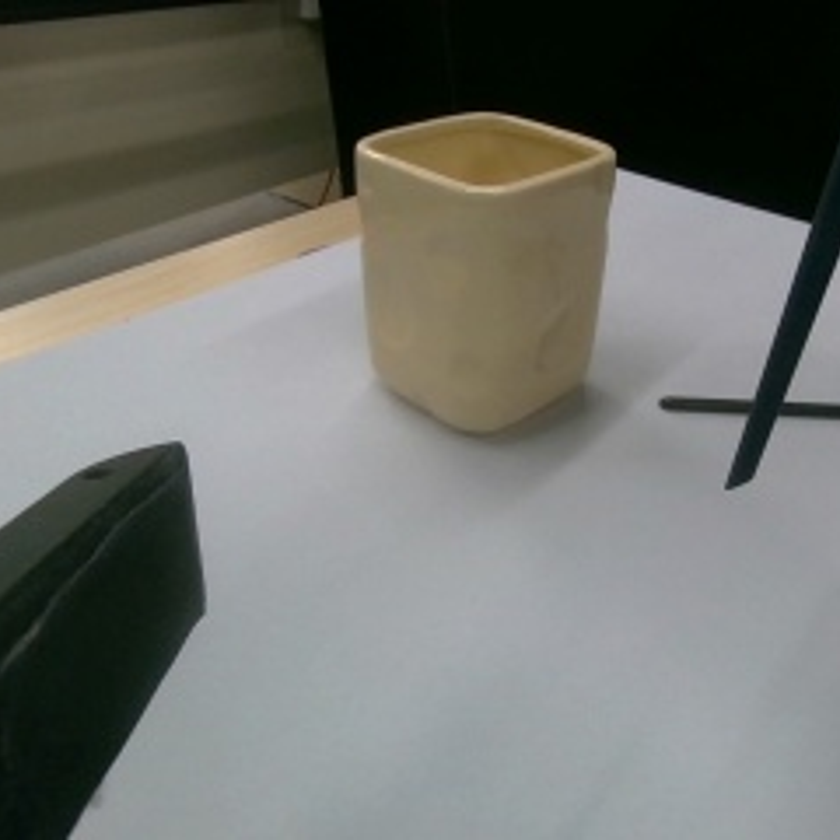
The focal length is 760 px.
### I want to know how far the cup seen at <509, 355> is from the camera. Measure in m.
Roughly 0.299 meters.

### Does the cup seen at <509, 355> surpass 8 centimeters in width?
Yes.

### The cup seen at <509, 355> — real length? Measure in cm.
Roughly 13.9 centimeters.

